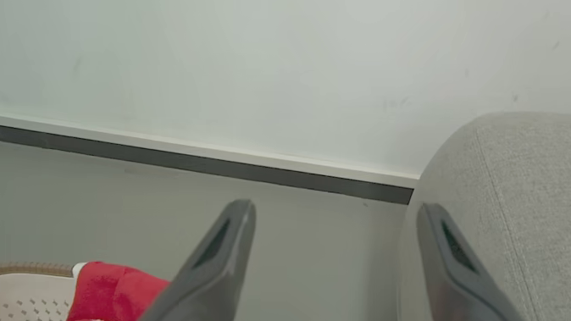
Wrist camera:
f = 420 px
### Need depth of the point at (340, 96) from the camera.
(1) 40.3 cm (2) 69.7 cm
2

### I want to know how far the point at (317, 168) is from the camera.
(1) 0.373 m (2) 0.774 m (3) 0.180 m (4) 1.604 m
2

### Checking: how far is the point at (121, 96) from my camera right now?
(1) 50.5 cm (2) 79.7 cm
2

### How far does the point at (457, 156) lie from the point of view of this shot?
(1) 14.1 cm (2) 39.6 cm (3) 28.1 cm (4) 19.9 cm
2

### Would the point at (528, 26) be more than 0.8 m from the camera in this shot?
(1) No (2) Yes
1

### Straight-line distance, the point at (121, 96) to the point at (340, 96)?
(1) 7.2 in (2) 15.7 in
2

